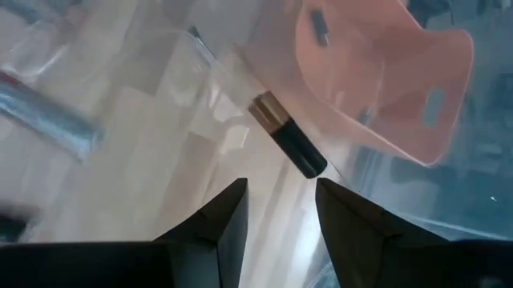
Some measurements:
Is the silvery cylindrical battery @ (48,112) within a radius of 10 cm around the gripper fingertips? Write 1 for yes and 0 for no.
0
